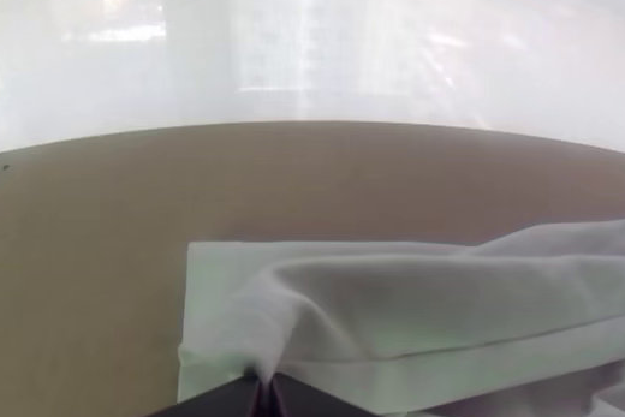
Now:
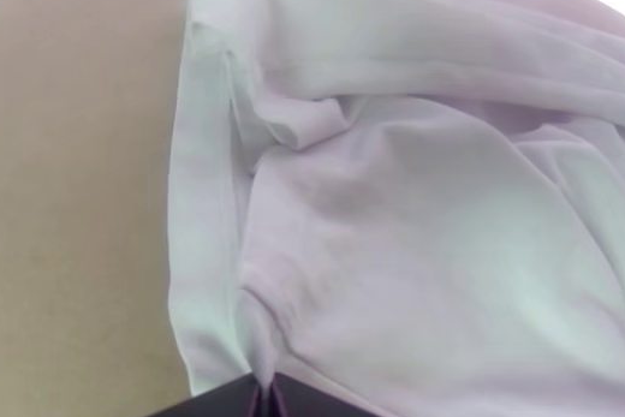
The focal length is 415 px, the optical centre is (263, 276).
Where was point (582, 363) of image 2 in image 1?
out of view
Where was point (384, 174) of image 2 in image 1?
out of view
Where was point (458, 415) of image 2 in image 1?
out of view
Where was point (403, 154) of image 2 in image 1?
out of view
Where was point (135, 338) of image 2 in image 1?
out of view
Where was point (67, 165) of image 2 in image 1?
out of view
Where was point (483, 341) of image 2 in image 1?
out of view
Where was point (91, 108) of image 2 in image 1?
out of view
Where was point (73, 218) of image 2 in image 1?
out of view
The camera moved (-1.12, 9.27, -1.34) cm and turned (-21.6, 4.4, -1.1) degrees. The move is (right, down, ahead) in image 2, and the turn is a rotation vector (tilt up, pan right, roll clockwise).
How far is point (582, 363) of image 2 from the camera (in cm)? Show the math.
Same point in image 1: out of view, so can't triangulate
Estimated depth ≈ 16.2 cm
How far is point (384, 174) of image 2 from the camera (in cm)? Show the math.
Same point in image 1: out of view, so can't triangulate
Estimated depth ≈ 18.0 cm
